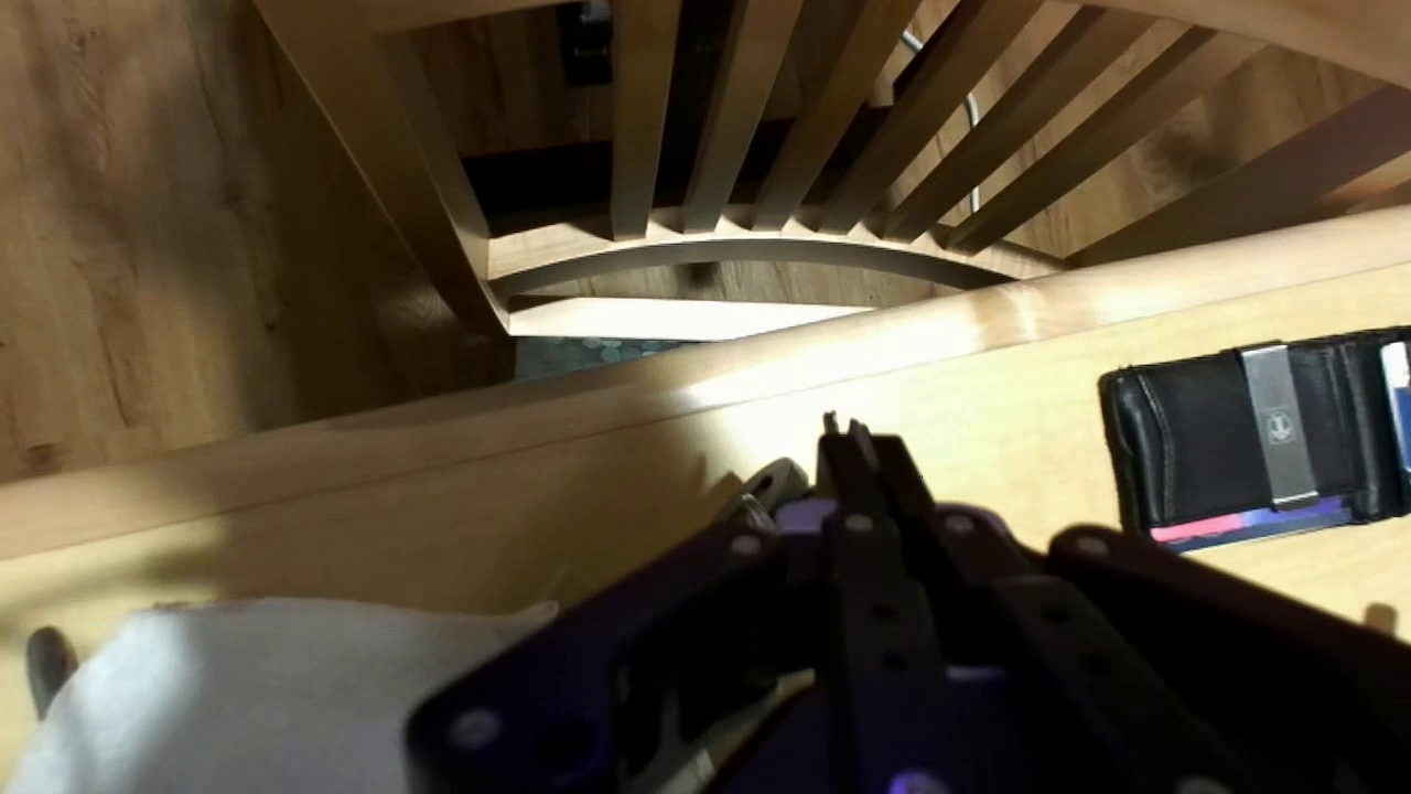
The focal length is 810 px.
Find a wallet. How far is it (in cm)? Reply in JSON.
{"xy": [1251, 428], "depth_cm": 33.8}
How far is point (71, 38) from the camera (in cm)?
106.0
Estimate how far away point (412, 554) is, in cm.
30.1
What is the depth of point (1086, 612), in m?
0.10
